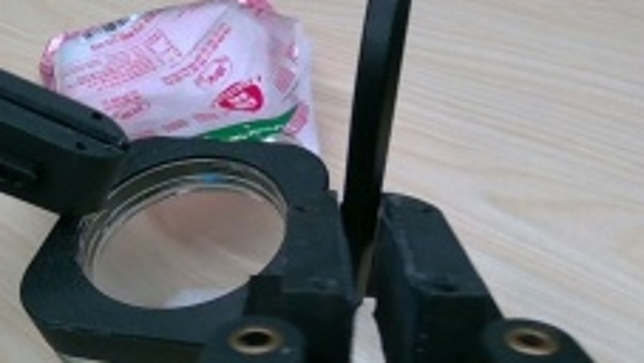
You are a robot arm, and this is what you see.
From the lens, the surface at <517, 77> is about 14.0 inches away.
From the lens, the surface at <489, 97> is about 13.5 inches away.
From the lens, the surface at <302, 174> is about 7.1 inches away.
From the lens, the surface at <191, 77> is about 11.6 inches away.
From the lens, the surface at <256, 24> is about 11.2 inches away.
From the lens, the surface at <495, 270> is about 10.0 inches away.
